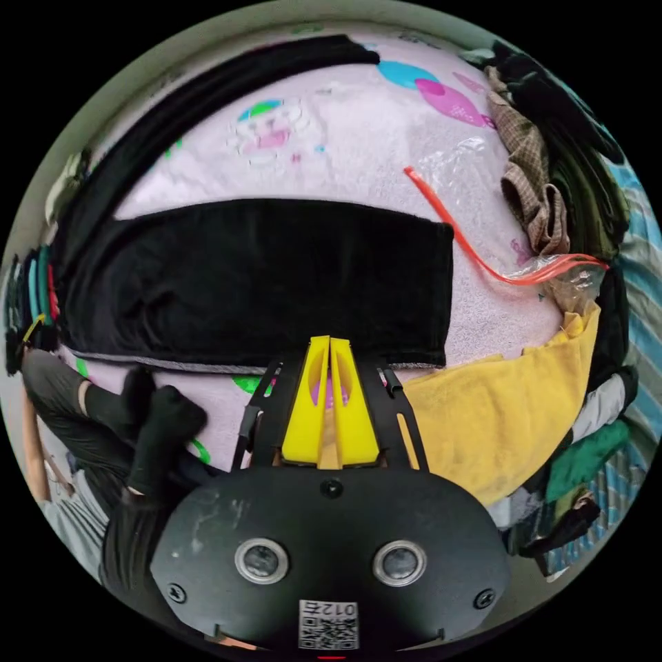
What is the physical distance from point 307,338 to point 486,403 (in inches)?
12.98

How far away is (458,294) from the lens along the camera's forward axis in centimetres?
26.3

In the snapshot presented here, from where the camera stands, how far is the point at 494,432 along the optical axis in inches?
9.68

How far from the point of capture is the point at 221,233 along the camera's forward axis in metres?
0.231

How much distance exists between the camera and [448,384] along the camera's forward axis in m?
0.271

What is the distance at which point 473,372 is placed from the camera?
0.877 feet

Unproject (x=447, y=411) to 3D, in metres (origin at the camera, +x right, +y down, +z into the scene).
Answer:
(0.192, 0.124, 0.276)

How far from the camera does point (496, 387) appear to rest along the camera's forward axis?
269 mm

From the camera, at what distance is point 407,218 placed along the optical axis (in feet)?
0.757

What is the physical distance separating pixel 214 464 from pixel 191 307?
0.357 m

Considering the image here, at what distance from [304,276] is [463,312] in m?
0.254

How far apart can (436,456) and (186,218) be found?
571 millimetres

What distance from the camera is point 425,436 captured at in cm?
27.7

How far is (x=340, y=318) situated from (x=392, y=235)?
137 mm

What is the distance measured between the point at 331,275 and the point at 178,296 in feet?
0.815

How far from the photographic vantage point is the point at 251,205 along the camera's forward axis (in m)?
0.223

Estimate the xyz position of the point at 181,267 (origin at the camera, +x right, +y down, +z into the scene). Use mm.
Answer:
(-240, -110, 240)

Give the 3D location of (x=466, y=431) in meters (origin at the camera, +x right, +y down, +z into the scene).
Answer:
(0.232, 0.163, 0.265)
